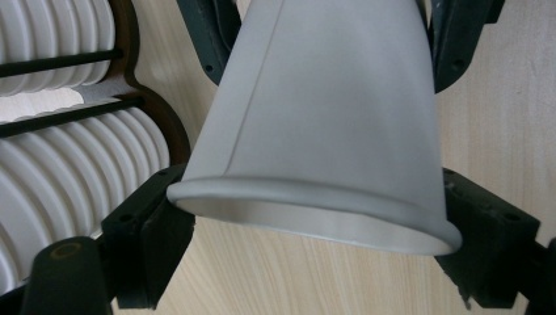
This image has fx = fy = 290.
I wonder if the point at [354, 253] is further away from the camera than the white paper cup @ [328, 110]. Yes
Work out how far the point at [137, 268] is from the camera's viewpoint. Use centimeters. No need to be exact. Its depth is about 6 cm.
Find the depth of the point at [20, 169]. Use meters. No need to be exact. It's 0.14 m away.
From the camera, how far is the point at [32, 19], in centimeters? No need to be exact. Estimated at 15 cm.
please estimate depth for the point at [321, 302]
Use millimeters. Maybe 254 mm.
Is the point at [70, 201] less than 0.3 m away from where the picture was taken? Yes
